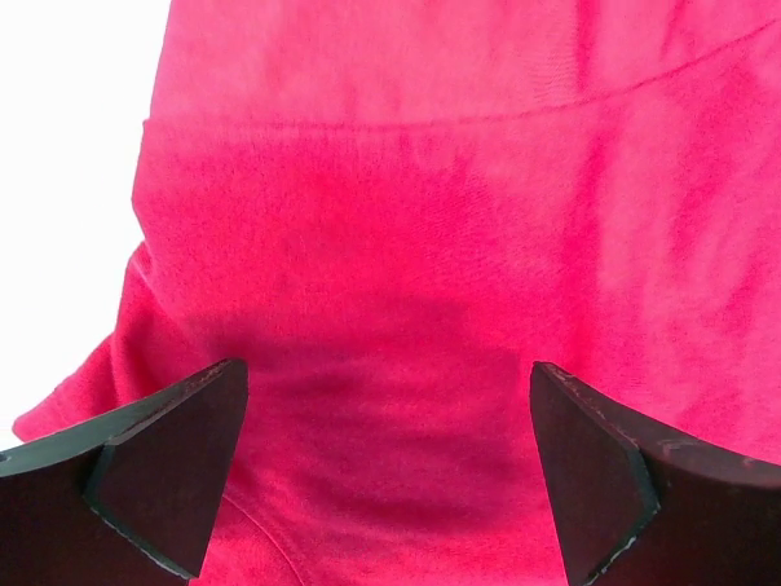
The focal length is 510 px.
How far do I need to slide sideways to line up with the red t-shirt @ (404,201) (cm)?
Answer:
0.5 centimetres right
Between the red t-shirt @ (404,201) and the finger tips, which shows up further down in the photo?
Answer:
the finger tips
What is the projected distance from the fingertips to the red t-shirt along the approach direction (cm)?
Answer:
approx. 2.9 centimetres
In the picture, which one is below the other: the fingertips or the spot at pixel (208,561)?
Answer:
the spot at pixel (208,561)
